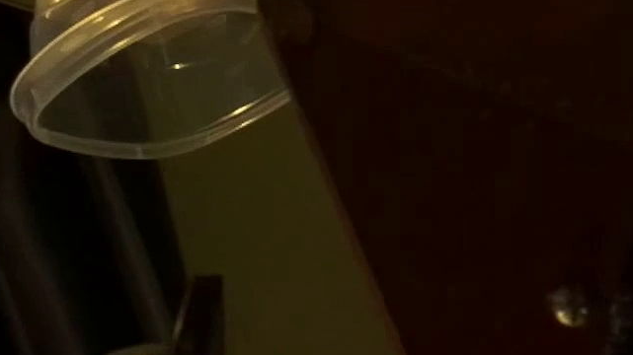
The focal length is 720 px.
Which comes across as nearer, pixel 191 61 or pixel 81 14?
pixel 81 14

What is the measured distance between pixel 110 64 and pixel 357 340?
0.257 meters

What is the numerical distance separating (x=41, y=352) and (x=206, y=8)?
330 millimetres

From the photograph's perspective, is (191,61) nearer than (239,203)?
Yes

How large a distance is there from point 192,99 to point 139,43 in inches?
1.85

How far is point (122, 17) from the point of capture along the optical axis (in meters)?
0.329

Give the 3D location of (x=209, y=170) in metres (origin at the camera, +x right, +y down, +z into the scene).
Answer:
(-0.084, -0.006, 0.565)

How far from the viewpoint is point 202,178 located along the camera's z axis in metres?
0.568

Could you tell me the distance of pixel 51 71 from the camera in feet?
1.122

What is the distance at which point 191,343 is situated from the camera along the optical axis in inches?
4.97

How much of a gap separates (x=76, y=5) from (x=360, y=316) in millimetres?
286

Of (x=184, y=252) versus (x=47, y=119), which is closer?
(x=47, y=119)

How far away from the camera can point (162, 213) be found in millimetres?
582

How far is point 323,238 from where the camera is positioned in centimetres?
52.8

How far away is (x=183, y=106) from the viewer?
47.2 centimetres

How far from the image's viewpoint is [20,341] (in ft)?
1.787

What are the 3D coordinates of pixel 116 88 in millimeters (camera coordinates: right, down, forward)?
(-124, -55, 447)
